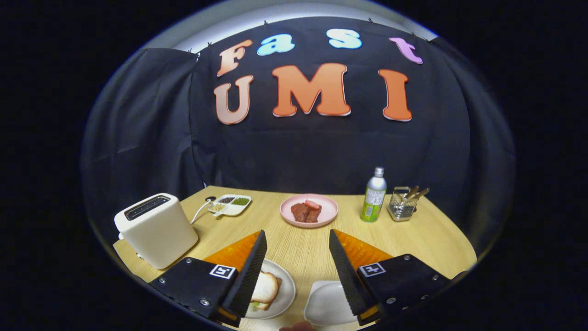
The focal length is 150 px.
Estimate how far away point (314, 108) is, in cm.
64.1
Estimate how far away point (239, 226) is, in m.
0.446
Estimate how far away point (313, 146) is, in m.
0.708
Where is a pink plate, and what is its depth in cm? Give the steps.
Location: (329, 210)
Opposite edges: (280, 210), (337, 210)
Size in the image = 337 - 280 = 57 px
True size ≈ 20.6 cm
Depth = focal length × true size / size in the image = 150 × 20.6 / 57 = 54.2 cm
